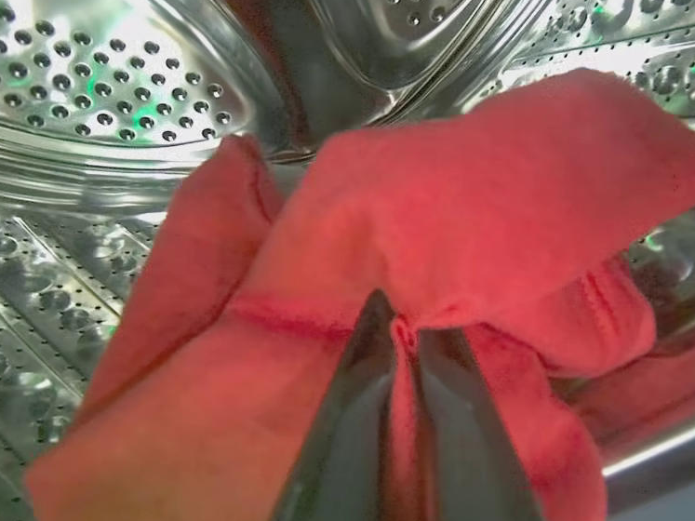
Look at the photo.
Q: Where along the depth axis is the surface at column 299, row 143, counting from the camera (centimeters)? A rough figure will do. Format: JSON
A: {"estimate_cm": 39}
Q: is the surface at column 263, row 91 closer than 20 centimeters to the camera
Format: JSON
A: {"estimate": false}
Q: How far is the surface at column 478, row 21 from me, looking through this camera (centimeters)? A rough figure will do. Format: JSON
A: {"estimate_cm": 34}
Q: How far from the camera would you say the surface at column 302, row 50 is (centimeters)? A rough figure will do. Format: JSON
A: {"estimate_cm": 34}
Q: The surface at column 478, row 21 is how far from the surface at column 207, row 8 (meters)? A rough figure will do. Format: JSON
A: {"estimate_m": 0.19}
